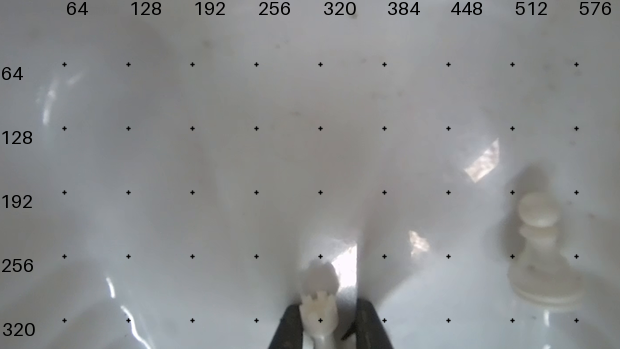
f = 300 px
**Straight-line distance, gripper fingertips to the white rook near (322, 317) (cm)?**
0.9cm

